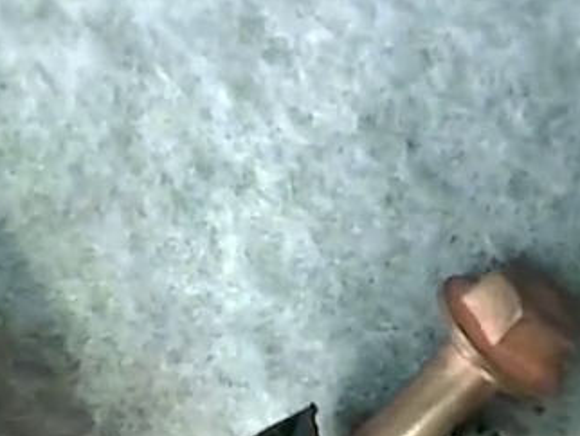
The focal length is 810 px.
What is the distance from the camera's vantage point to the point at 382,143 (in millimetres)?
122

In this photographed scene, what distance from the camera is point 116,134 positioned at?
0.13 m

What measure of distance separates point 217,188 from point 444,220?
36 millimetres

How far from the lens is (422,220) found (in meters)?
0.12

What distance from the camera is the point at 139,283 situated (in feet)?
0.45

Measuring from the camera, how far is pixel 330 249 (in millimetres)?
128

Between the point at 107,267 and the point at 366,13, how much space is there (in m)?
0.06

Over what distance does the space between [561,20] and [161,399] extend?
8.9cm

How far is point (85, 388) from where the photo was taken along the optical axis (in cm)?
14.5

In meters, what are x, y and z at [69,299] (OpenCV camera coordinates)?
(-0.037, 0.014, 0.141)

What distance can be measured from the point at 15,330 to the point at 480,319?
8.1cm

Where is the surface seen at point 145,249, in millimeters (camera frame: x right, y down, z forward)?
(-23, 5, 135)

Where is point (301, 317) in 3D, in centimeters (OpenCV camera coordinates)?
(0.2, 1.6, 13.2)

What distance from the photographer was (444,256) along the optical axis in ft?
0.41

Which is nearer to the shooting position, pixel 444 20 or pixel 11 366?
pixel 444 20

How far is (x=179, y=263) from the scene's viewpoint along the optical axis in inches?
5.30

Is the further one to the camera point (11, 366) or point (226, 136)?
point (11, 366)

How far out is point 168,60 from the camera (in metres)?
0.13

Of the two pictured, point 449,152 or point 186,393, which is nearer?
point 449,152

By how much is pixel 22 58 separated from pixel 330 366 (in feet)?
0.22

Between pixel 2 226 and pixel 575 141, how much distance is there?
0.09m
